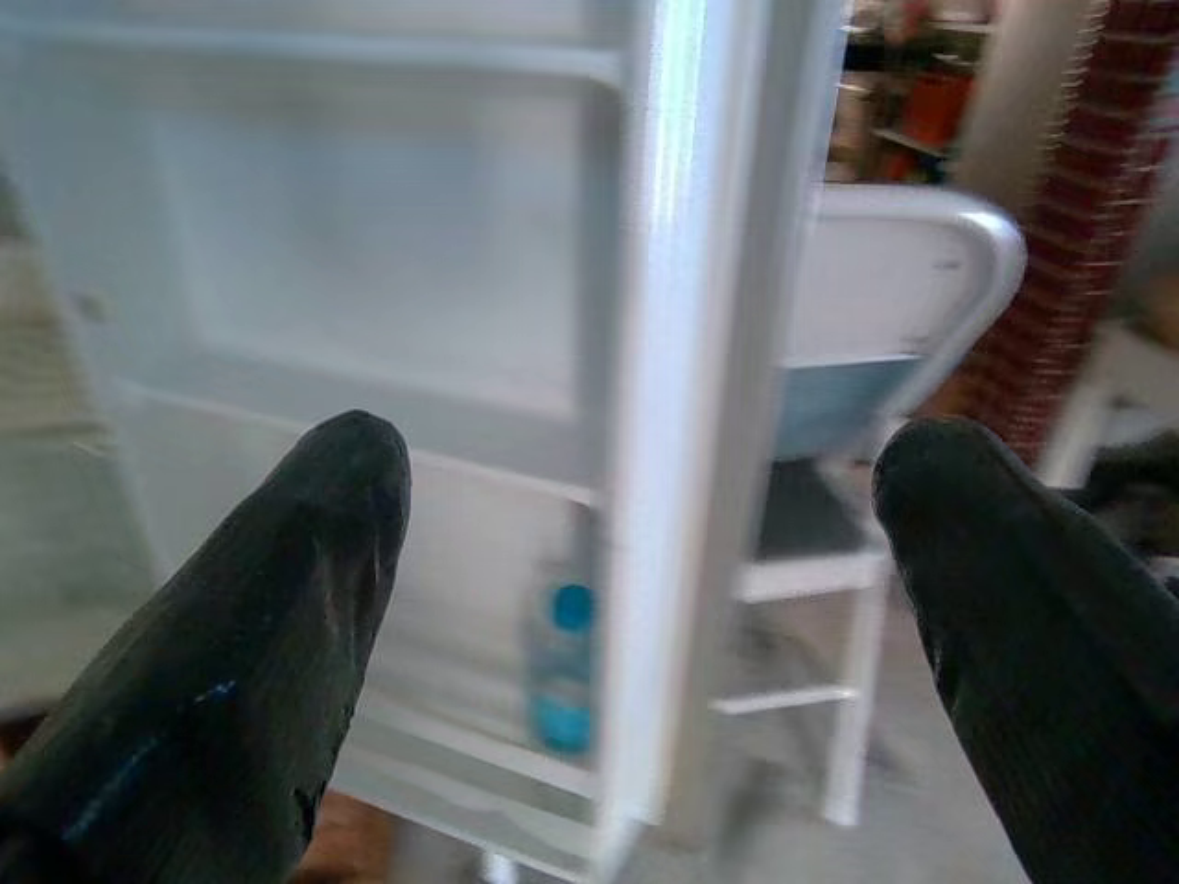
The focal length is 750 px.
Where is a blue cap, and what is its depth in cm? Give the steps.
Pixel: (571, 599)
Endpoints: (573, 584), (573, 630)
Span in pixels = 630 - 584 = 46 px
Physical span ~ 2.8 cm
Distance = focal length * physical span / span in pixels = 750 * 2.8 / 46 = 45.7 cm
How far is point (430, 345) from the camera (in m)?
0.43
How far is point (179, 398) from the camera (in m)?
0.44
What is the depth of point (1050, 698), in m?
0.07
